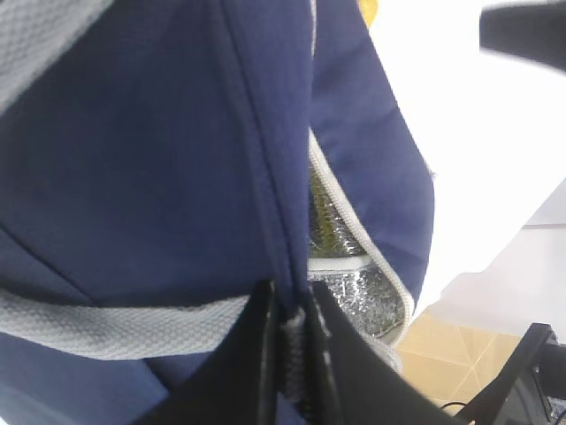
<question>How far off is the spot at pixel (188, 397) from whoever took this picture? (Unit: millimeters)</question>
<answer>67 millimeters or so.</answer>
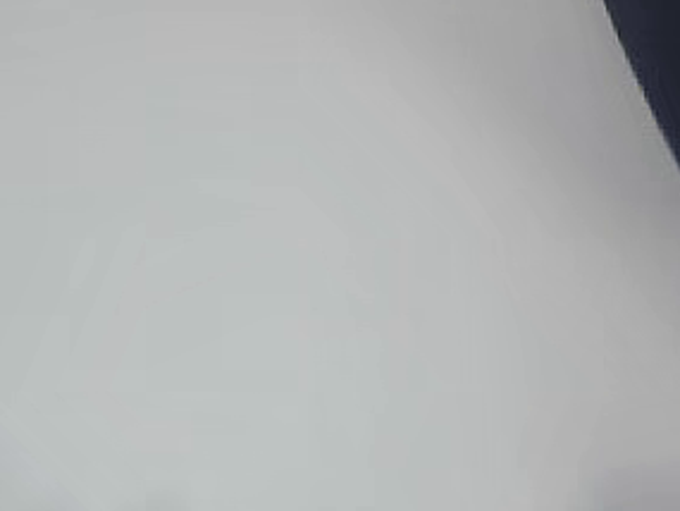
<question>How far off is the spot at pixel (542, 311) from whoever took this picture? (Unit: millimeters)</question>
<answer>427 millimeters or so.</answer>
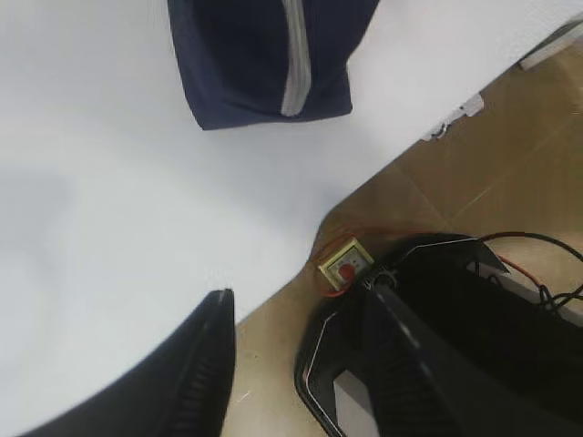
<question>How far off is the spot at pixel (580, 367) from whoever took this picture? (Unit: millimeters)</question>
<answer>541 millimeters or so.</answer>
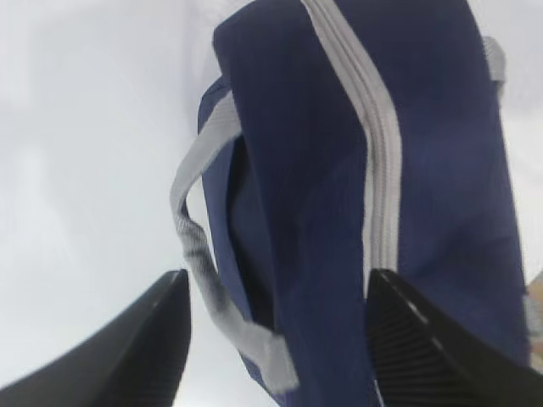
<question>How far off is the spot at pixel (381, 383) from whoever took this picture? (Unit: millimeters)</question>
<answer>107 millimeters or so.</answer>
